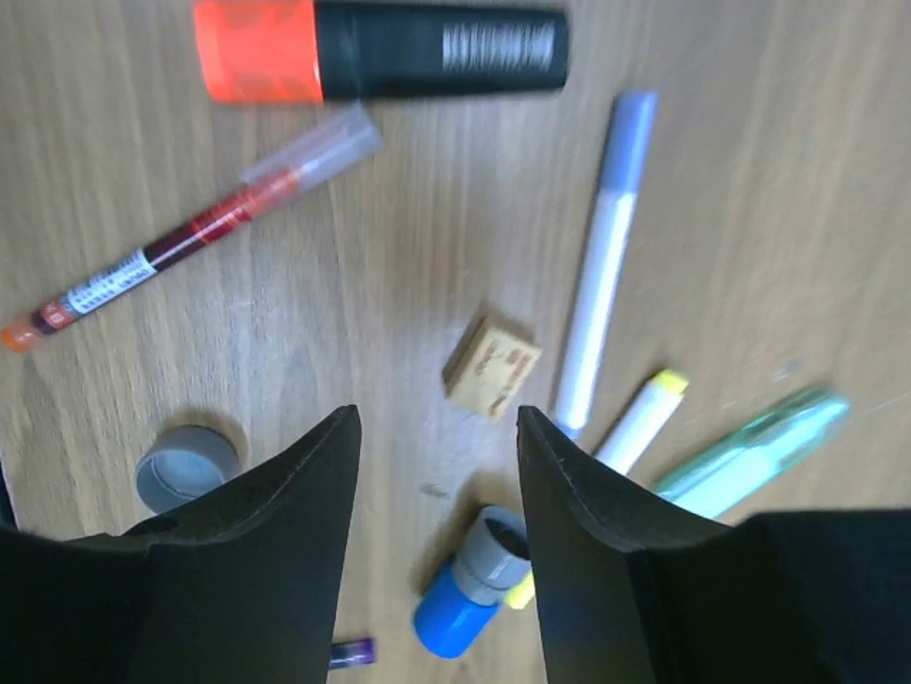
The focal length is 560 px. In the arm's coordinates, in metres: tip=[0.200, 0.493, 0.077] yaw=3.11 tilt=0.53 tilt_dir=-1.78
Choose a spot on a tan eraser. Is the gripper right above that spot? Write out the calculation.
Tan eraser: at (491, 366)
Spot straight below the gripper: (424, 342)
Offset right in the picture ≈ 0.024 m
Offset up in the picture ≈ -0.009 m
Picture right, in the arm's axes = (cos(yaw), sin(yaw)) = (cos(3.11), sin(3.11)) = (-1.000, 0.032)
Picture up, in the arm's axes = (-sin(yaw), cos(yaw)) = (-0.032, -1.000)
Move = offset right × picture right + offset up × picture up = 0.024 × (-1.000, 0.032) + (-0.009) × (-0.032, -1.000) = (-0.024, 0.010) m
Target = tip + move = (0.200, 0.493) + (-0.024, 0.010) = (0.176, 0.503) m
Length of the move = √((-0.024)² + 0.010²) = 0.026 m
Lined up (within 0.02 m)? 0.026 ≥ 0.02, so no
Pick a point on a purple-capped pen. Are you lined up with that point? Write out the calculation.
Purple-capped pen: at (605, 257)
Spot straight below the gripper: (424, 342)
Offset right in the picture ≈ 0.062 m
Offset up in the picture ≈ 0.032 m
Picture right, in the arm's axes = (cos(yaw), sin(yaw)) = (cos(3.11), sin(3.11)) = (-1.000, 0.032)
Picture up, in the arm's axes = (-sin(yaw), cos(yaw)) = (-0.032, -1.000)
Move = offset right × picture right + offset up × picture up = 0.062 × (-1.000, 0.032) + 0.032 × (-0.032, -1.000) = (-0.063, -0.030) m
Target = tip + move = (0.200, 0.493) + (-0.063, -0.030) = (0.137, 0.463) m
Length of the move = √((-0.063)² + (-0.030)²) = 0.070 m
Lined up (within 0.02 m)? 0.070 ≥ 0.02, so no
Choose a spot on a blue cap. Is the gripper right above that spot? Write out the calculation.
Blue cap: at (456, 619)
Spot straight below the gripper: (424, 342)
Offset right in the picture ≈ 0.008 m
Offset up in the picture ≈ -0.109 m
Picture right, in the arm's axes = (cos(yaw), sin(yaw)) = (cos(3.11), sin(3.11)) = (-1.000, 0.032)
Picture up, in the arm's axes = (-sin(yaw), cos(yaw)) = (-0.032, -1.000)
Move = offset right × picture right + offset up × picture up = 0.008 × (-1.000, 0.032) + (-0.109) × (-0.032, -1.000) = (-0.005, 0.109) m
Target = tip + move = (0.200, 0.493) + (-0.005, 0.109) = (0.195, 0.602) m
Length of the move = √((-0.005)² + 0.109²) = 0.109 m
Lined up (within 0.02 m)? 0.109 ≥ 0.02, so no
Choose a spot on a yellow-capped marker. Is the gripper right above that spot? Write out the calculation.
Yellow-capped marker: at (641, 421)
Spot straight below the gripper: (424, 342)
Offset right in the picture ≈ 0.083 m
Offset up in the picture ≈ -0.033 m
Picture right, in the arm's axes = (cos(yaw), sin(yaw)) = (cos(3.11), sin(3.11)) = (-1.000, 0.032)
Picture up, in the arm's axes = (-sin(yaw), cos(yaw)) = (-0.032, -1.000)
Move = offset right × picture right + offset up × picture up = 0.083 × (-1.000, 0.032) + (-0.033) × (-0.032, -1.000) = (-0.082, 0.036) m
Target = tip + move = (0.200, 0.493) + (-0.082, 0.036) = (0.118, 0.529) m
Length of the move = √((-0.082)² + 0.036²) = 0.090 m
Lined up (within 0.02 m)? 0.090 ≥ 0.02, so no
